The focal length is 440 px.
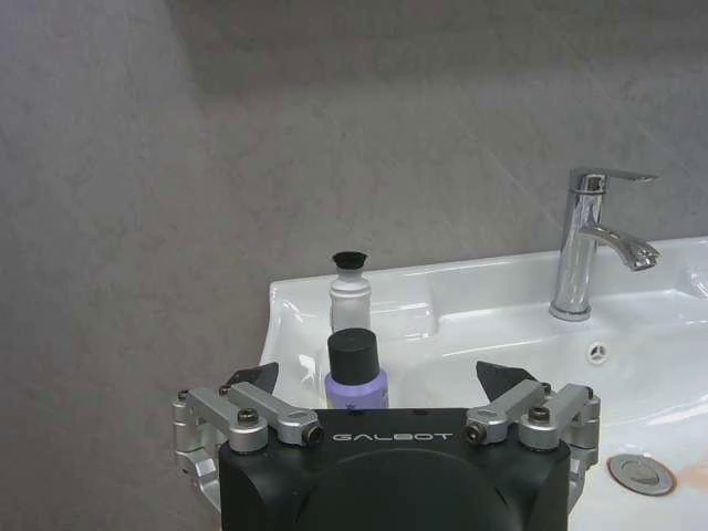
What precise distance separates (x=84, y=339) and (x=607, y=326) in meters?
0.701

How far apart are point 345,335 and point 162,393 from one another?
448mm

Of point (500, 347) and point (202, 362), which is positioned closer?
point (500, 347)

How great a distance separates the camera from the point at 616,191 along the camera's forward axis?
2.001ft

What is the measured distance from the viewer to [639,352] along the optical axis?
539 millimetres

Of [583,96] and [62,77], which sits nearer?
[62,77]

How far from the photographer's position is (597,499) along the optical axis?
0.459 meters

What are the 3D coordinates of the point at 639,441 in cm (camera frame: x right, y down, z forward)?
(33.9, 20.5, 51.4)

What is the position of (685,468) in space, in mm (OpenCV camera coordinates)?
(368, 222, 482)

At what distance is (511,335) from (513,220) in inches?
6.51

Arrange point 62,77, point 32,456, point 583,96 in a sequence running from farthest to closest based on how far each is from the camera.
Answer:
point 32,456, point 583,96, point 62,77

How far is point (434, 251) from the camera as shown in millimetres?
610

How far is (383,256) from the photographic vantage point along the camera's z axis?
0.605 meters

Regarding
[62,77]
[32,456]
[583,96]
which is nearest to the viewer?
[62,77]

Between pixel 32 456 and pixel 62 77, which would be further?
pixel 32 456

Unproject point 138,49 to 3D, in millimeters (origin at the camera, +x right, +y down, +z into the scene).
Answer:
(-252, -257, 501)

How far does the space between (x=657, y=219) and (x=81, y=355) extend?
85.0 cm

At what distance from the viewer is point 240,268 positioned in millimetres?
591

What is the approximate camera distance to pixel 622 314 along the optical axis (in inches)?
22.75

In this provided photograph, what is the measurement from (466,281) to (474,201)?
0.359ft

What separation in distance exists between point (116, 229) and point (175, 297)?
0.375 feet

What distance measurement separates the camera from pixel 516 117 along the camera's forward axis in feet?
1.855

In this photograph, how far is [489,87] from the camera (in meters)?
0.551
